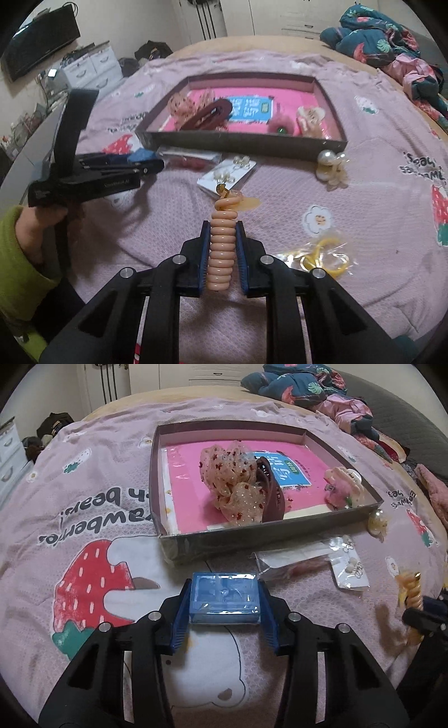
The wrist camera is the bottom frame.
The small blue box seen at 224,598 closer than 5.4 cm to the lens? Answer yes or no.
No
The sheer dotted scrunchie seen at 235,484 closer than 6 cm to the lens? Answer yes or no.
No
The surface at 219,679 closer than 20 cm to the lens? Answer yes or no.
Yes
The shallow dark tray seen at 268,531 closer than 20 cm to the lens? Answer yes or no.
Yes
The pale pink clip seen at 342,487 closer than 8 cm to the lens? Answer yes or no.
No
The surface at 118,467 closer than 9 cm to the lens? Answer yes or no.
No
